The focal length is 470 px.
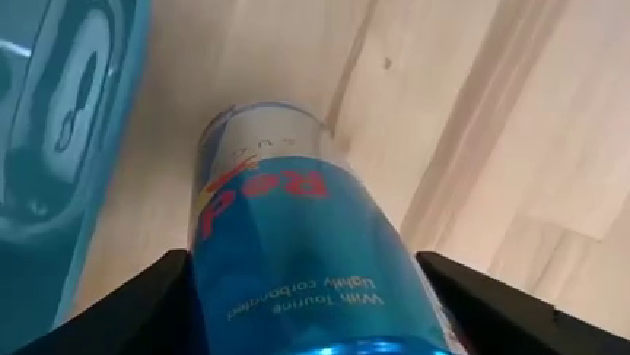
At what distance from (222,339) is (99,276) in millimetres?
144

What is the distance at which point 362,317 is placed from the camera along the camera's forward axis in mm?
66

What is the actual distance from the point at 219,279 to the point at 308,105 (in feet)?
0.39

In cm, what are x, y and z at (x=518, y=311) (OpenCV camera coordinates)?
(3.2, 2.1, 7.6)

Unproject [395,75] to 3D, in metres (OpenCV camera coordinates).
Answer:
(0.031, -0.040, 0.190)

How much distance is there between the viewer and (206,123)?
18.2 centimetres

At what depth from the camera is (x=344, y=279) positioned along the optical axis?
0.07 meters

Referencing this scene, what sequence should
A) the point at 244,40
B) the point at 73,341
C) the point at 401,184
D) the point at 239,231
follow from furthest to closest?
the point at 401,184
the point at 244,40
the point at 239,231
the point at 73,341

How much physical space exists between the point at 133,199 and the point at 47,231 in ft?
0.12

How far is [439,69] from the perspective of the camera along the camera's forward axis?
192mm

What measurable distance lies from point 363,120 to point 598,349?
0.14 m

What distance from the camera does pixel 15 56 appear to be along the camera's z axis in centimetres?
16.1

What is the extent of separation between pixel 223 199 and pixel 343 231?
0.093 ft

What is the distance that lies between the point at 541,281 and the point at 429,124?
93mm

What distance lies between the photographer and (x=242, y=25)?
0.18 metres

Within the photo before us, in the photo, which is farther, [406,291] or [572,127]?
[572,127]

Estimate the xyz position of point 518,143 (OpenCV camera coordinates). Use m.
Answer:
(0.084, -0.014, 0.205)

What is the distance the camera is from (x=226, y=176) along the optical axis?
0.11 meters

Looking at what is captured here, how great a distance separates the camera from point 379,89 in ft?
0.62

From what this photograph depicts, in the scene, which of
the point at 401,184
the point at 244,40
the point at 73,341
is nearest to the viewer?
the point at 73,341

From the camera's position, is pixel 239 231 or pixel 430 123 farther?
pixel 430 123

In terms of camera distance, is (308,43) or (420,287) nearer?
(420,287)

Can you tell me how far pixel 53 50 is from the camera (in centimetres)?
16.3
